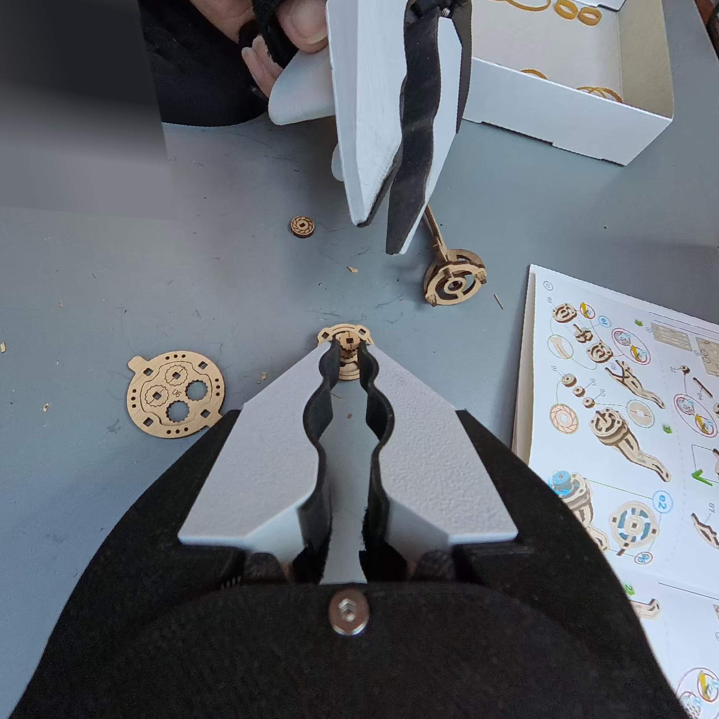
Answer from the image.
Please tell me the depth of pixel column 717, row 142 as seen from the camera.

28.1 cm

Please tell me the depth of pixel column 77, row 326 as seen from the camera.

15.8 cm

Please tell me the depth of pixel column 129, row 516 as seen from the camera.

6.6 cm

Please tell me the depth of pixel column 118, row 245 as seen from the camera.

17.5 cm

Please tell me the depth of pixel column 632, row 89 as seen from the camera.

27.0 cm

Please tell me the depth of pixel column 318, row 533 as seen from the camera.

7.5 cm

